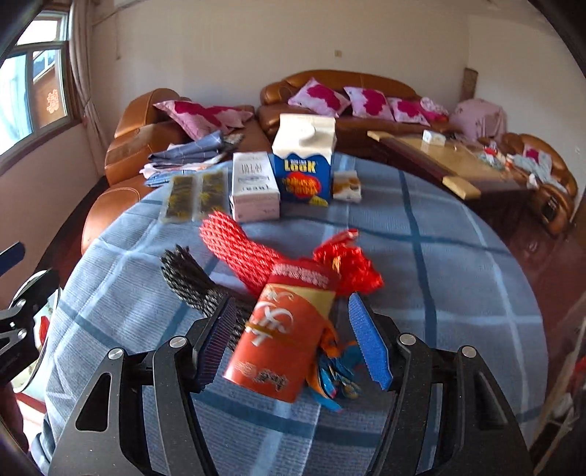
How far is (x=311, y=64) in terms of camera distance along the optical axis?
2013 millimetres

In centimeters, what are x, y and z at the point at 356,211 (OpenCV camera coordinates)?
(8.1, -3.6, 27.1)

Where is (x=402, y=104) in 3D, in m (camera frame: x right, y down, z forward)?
(1.230, -1.496, 1.934)

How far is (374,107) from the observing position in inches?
73.14

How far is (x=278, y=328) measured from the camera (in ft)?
0.395

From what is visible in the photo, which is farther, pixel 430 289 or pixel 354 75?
pixel 354 75

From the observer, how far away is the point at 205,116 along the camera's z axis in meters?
1.281

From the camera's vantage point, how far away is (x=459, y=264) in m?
0.193

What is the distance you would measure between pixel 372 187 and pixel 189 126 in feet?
4.306

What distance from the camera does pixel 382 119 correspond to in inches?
73.35

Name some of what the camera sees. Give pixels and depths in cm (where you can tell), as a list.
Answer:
- checked tablecloth (440, 256): 20.5 cm
- red paper cup (282, 341): 11.7 cm
- red foam net (234, 245)
- milk carton (304, 172): 26.6 cm
- black foam net (187, 278)

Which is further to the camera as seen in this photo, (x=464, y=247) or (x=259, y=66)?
(x=259, y=66)

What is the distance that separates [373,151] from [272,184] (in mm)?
1241

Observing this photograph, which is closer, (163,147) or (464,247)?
(464,247)

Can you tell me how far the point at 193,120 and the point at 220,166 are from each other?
113.9cm

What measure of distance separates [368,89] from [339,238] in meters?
2.483

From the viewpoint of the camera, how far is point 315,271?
14.7 centimetres

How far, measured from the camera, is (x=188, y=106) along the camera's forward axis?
120.3 cm
